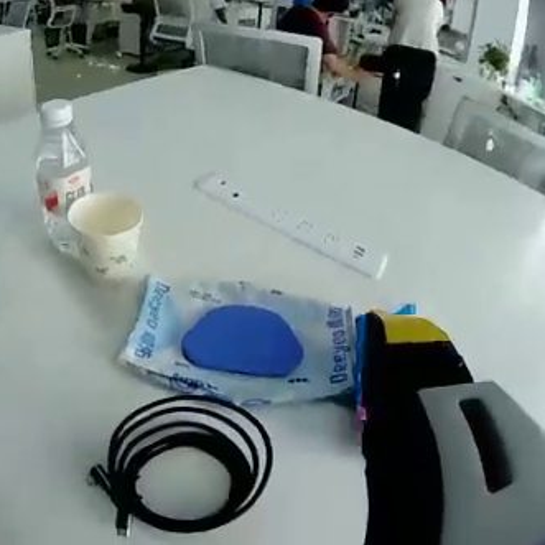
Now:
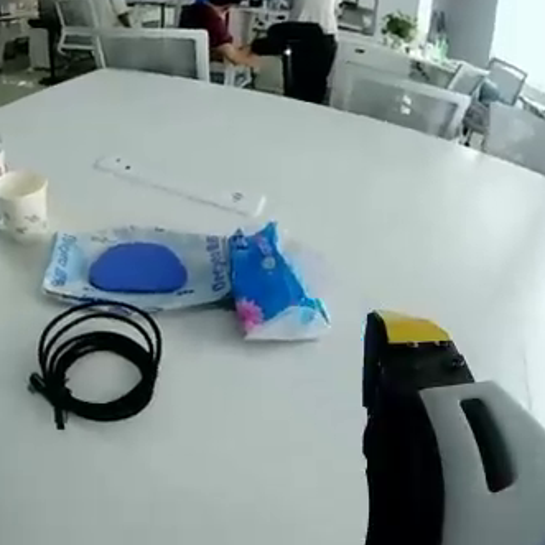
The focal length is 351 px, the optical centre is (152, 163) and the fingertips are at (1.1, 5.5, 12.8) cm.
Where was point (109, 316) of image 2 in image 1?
[206, 413]
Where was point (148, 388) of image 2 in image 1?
[240, 506]
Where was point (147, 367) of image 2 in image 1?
[241, 477]
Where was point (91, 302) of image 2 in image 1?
[184, 387]
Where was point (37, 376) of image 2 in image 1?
[100, 469]
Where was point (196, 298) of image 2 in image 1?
[311, 391]
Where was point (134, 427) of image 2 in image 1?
[213, 539]
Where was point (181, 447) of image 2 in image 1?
out of view
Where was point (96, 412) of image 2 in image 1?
[170, 525]
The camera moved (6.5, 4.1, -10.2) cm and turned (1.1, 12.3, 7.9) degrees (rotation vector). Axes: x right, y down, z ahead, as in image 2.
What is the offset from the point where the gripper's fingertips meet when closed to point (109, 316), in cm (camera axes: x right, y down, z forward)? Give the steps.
Same point in image 1: (206, 413)
Lens distortion: too large to triangulate
Depth by eye ≈ 34.1 cm
Right of the camera ≈ -4.5 cm
Down from the camera ≈ 16.0 cm
From the fingertips = (right, down, depth) - fingertips = (-4.5, 16.0, 34.1) - (1.1, 5.5, 12.8) = (-5.6, 10.5, 21.3) cm
If I closed now, would that point be between the fingertips? no
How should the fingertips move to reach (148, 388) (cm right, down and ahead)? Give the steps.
Same point in image 1: (240, 506)
Lens distortion: too large to triangulate
Depth by eye ≈ 26.9 cm
Right of the camera ≈ -0.3 cm
Down from the camera ≈ 20.2 cm
From the fingertips = (right, down, depth) - fingertips = (-0.3, 20.2, 26.9) - (1.1, 5.5, 12.8) = (-1.4, 14.7, 14.1) cm
If I closed now, would that point be between the fingertips? no
